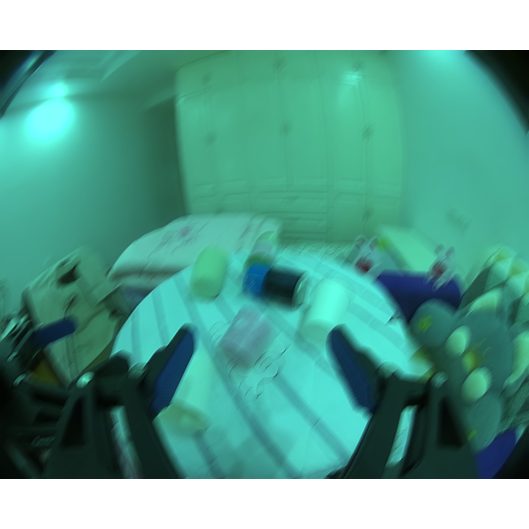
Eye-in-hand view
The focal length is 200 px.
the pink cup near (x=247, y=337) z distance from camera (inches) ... 10.0
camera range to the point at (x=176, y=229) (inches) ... 54.4
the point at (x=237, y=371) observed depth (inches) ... 10.3
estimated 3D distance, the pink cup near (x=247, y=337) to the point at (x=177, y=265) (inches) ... 32.2
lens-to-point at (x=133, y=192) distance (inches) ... 91.8
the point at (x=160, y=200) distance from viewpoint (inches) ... 115.4
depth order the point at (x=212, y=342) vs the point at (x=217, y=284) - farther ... point at (x=217, y=284)
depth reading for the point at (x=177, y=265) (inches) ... 37.6
